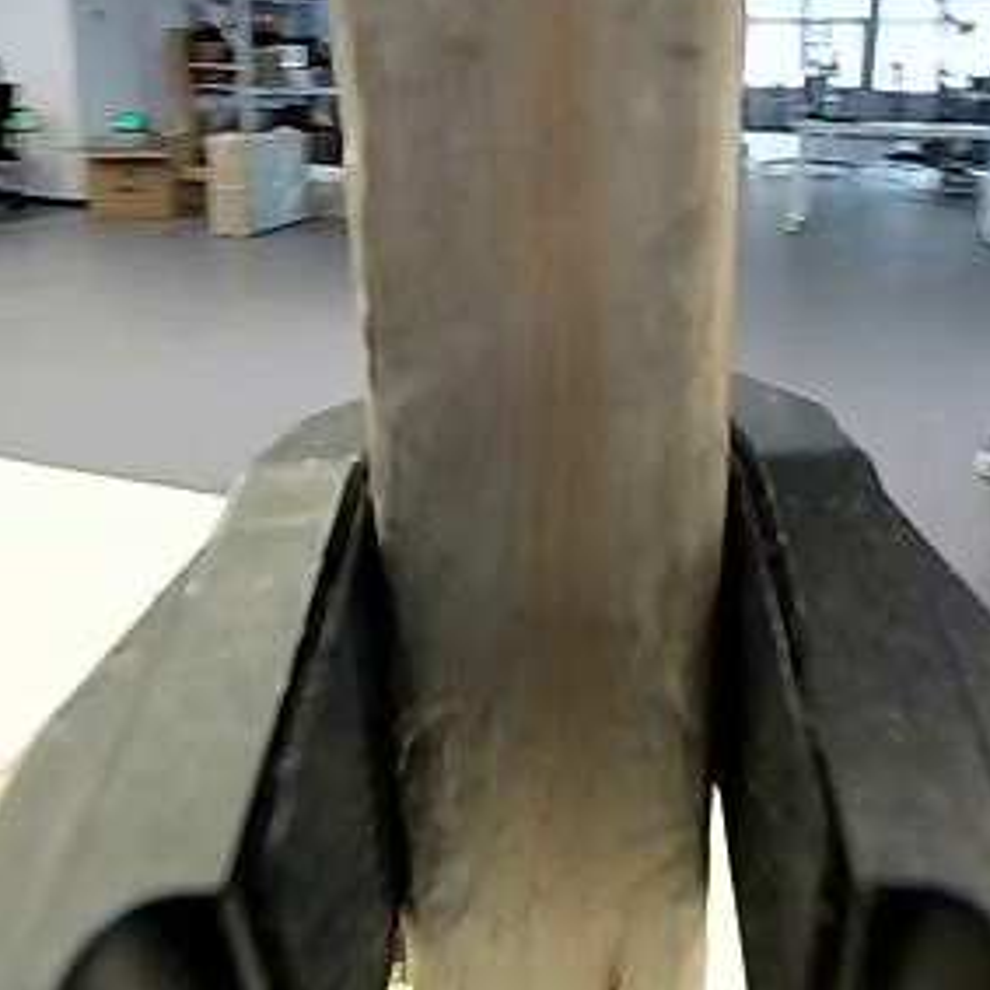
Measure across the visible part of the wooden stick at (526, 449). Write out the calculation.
Real size: about 2.3 cm
Endpoints: (372, 449), (725, 449)
Size in pixels = 725 - 372 = 353 px
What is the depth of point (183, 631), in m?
0.06
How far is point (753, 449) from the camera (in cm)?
7.6
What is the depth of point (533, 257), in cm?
6.5
